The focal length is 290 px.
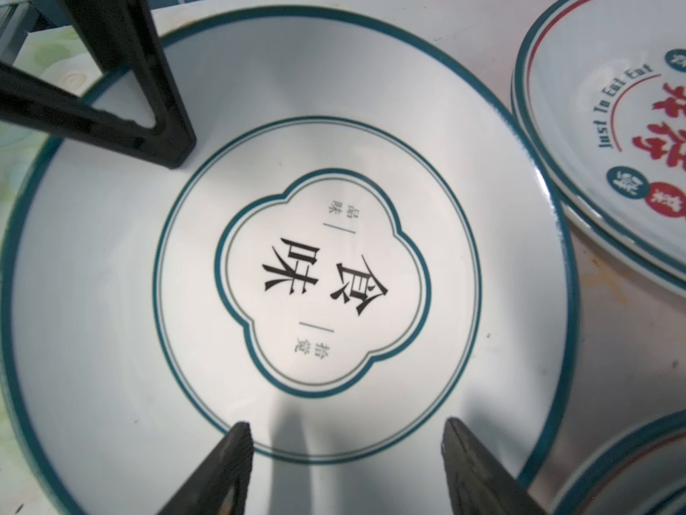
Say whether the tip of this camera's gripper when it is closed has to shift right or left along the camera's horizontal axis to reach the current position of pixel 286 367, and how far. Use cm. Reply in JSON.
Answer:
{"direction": "left", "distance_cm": 2.3}

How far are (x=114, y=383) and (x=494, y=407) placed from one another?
0.145 m

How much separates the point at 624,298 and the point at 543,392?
61 mm

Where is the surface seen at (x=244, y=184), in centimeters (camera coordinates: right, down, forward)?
(-4.6, -3.2, 13.8)

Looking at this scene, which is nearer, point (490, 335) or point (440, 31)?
point (490, 335)

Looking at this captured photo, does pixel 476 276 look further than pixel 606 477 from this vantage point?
Yes

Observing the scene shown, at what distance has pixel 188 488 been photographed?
0.210 feet

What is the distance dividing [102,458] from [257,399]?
53mm

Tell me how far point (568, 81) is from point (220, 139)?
18.8cm

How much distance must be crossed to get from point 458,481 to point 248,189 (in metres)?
0.131

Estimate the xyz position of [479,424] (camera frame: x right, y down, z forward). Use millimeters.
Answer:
(52, 60, 108)

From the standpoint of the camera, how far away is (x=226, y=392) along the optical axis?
0.383 feet

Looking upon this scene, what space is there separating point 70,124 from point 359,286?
0.351 ft

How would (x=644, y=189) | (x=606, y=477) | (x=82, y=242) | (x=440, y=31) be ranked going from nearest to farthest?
(x=606, y=477) → (x=82, y=242) → (x=644, y=189) → (x=440, y=31)

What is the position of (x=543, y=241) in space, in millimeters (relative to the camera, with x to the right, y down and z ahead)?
(88, -6, 127)

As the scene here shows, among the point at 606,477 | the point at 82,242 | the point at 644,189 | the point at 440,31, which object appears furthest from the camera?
the point at 440,31

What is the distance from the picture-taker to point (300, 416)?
11.4 cm

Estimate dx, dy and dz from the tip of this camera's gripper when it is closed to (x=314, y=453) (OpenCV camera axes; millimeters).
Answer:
(-10, 16, 16)

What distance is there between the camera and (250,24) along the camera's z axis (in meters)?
0.138

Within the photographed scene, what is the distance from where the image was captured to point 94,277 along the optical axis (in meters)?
0.114

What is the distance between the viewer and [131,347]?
0.370ft

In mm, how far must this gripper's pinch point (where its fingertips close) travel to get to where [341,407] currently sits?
23

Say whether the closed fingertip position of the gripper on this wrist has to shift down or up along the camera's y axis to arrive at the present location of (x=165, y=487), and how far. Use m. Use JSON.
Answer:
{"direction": "down", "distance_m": 0.021}

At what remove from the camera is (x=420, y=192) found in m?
0.144

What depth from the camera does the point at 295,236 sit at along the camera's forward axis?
0.454 feet

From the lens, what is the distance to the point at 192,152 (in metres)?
0.131

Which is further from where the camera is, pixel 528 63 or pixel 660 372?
pixel 528 63
